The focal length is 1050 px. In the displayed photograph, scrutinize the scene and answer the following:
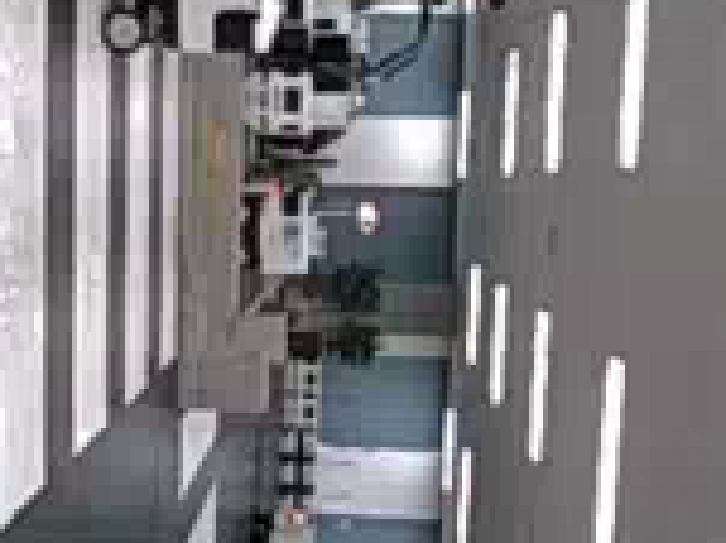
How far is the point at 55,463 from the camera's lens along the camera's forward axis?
371.8 cm

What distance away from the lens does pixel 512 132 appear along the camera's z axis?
1045.4 centimetres

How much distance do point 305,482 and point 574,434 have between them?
731.2cm

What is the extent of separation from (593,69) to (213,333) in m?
3.12

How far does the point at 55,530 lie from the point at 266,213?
5477mm

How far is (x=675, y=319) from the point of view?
547.5cm

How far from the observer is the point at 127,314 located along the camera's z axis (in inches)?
193.42

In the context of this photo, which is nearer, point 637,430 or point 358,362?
point 637,430

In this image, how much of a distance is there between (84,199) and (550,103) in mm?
5447

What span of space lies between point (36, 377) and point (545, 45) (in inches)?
263.77

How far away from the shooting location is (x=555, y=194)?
8.53m

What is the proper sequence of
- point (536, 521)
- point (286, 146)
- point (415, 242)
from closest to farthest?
point (536, 521) → point (286, 146) → point (415, 242)

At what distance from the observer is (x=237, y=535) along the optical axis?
1066.2 cm

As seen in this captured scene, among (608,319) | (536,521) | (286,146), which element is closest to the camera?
(608,319)

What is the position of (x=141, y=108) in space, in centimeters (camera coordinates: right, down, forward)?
(-110.6, -81.5, 511.8)

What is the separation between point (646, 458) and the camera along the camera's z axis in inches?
229.29

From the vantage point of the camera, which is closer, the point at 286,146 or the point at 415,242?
the point at 286,146

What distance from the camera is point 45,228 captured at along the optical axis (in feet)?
11.62

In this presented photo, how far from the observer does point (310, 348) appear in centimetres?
1420.5

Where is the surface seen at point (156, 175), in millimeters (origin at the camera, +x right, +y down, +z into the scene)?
(-1122, -519, 5555)

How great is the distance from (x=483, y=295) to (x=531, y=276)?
9.305ft

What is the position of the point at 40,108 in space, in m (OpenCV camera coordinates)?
(-1.088, -0.555, 3.421)
